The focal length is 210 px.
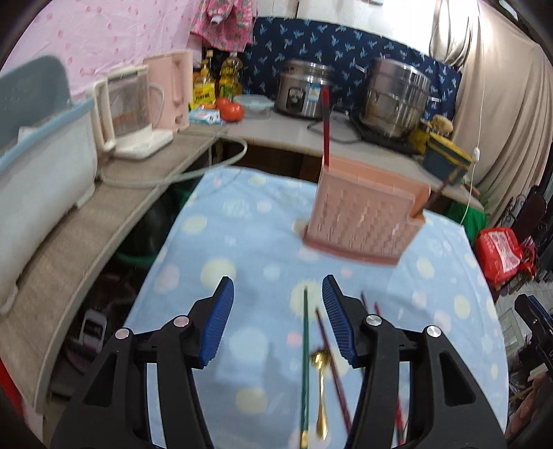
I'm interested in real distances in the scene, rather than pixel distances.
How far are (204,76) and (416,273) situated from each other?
0.941 meters

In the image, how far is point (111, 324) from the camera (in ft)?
1.248

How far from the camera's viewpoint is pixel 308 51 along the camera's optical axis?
0.815 metres

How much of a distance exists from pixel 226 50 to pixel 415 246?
1.156 meters

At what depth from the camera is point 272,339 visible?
0.238 meters

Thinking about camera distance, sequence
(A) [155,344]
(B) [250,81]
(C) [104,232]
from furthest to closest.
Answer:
(B) [250,81], (C) [104,232], (A) [155,344]

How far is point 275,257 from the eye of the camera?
1.097 feet

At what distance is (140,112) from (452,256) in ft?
2.688

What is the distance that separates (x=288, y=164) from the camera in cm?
77.4

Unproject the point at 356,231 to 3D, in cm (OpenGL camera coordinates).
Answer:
(12.3, -1.1, -31.3)

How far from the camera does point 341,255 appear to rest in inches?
13.66

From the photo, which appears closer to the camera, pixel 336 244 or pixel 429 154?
pixel 336 244

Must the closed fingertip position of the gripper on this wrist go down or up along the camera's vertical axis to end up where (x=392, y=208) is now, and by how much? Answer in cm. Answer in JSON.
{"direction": "up", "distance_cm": 5.6}

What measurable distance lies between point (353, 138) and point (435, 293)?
65.8cm

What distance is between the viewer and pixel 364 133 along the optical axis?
29.09 inches

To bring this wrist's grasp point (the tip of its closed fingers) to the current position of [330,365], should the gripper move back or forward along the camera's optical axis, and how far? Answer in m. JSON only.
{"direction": "forward", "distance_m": 0.084}

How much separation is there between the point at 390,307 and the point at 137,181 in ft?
1.628

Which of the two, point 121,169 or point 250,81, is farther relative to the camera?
point 250,81

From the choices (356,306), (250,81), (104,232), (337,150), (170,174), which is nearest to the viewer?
(356,306)

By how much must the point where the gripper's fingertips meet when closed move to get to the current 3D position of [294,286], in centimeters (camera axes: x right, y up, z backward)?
(2.6, -5.6, -16.8)

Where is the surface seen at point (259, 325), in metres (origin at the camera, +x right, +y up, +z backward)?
(-0.022, -0.129, -0.250)

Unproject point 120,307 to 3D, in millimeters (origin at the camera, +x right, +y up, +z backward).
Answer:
(-403, -214, -408)

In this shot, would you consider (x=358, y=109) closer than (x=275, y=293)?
No

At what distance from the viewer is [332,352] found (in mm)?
228

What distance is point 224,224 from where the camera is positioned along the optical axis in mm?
375

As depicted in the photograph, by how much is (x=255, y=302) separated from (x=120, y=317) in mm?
417

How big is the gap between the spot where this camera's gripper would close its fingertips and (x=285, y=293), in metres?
0.171
